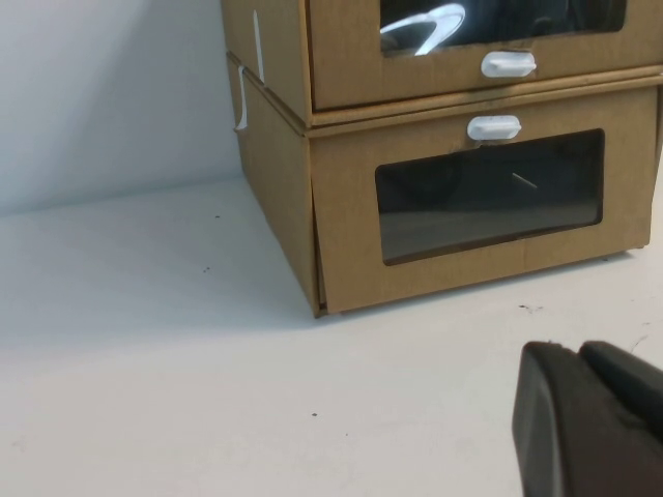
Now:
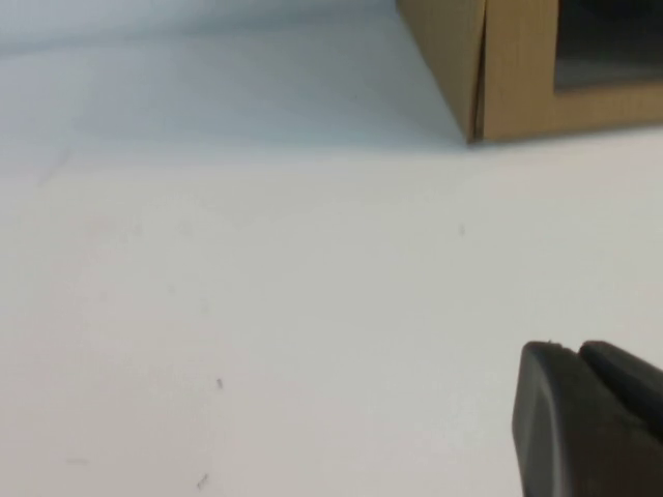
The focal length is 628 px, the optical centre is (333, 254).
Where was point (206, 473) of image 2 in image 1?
out of view
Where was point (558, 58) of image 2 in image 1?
[384, 232]
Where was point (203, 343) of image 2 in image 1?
out of view
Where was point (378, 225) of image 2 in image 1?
[230, 414]
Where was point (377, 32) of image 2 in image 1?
[226, 207]
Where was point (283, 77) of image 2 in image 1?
[132, 257]
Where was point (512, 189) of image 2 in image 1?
[358, 361]
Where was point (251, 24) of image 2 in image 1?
[100, 203]
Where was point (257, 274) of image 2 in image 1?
[98, 490]
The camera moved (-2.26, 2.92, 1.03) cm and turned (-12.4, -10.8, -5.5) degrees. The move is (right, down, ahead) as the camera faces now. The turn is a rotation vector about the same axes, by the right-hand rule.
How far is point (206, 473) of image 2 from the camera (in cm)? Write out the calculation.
Match in image 1: out of view, so can't triangulate
Depth by eye ~ 28.7 cm
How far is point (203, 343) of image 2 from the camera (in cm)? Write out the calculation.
Match in image 1: out of view, so can't triangulate
Depth by eye ~ 35.1 cm
